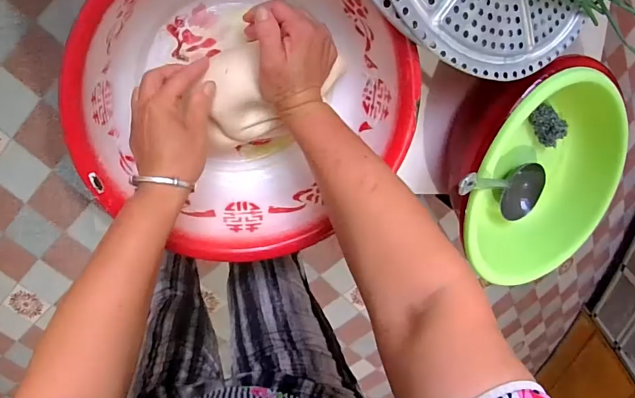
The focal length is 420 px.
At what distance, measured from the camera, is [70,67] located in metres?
0.310

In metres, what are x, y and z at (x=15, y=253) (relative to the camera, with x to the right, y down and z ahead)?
(-0.877, 0.160, 0.987)

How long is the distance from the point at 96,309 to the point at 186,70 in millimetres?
237

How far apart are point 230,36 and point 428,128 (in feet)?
1.011

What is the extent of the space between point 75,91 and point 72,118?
0.026 m

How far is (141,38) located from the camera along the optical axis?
0.400 meters

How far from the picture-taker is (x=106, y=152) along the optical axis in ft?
1.284

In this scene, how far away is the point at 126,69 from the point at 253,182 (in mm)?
209

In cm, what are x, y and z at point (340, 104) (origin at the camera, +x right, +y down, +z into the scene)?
(3.1, -11.5, 50.4)

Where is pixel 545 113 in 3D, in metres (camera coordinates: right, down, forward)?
(0.351, -0.125, 0.553)

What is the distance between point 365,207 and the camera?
346 millimetres

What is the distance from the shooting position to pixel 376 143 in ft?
1.582

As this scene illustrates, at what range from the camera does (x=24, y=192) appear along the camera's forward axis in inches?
35.90

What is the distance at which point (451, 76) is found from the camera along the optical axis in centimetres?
55.8

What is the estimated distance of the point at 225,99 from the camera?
0.397 metres

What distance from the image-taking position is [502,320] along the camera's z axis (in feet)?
6.362
